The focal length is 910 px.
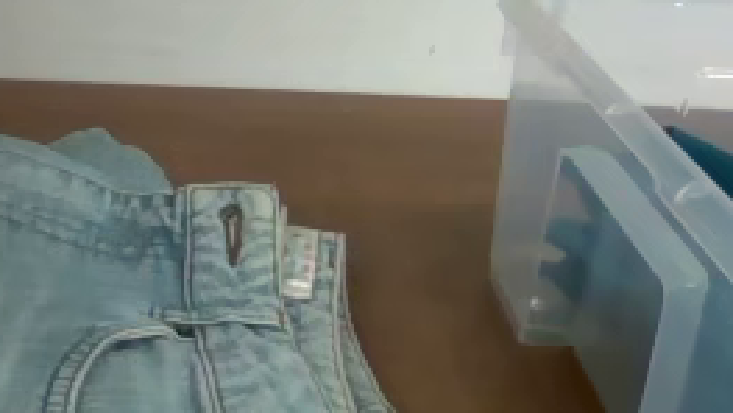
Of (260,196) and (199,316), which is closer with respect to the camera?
(199,316)

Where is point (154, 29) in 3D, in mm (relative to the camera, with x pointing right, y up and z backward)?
(-144, 121, -602)

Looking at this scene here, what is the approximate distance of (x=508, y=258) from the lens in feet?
1.432

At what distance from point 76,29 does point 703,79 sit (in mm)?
381

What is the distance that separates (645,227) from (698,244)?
42 millimetres

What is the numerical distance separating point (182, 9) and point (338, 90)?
0.123 meters

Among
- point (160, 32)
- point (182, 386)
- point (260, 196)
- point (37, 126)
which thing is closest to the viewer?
point (182, 386)

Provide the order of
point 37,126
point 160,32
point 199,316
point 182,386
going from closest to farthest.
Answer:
point 182,386, point 199,316, point 37,126, point 160,32

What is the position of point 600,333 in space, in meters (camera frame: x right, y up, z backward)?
(0.088, -0.049, -0.376)

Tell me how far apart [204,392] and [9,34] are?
1.292 feet

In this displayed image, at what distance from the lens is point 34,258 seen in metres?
0.355

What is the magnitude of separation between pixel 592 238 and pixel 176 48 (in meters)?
0.347

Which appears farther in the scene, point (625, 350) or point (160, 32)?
point (160, 32)

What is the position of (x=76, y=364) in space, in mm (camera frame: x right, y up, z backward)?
(-97, -53, -292)

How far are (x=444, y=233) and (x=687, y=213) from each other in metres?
0.243

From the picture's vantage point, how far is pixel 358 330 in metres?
0.411

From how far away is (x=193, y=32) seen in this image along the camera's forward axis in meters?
0.607

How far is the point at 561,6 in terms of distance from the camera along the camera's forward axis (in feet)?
1.350

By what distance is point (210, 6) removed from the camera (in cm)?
60.0

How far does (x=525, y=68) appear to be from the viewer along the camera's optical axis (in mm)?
402

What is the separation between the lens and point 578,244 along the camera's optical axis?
37.6cm

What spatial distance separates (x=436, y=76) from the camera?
0.648 meters

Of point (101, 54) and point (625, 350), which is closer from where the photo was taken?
point (625, 350)
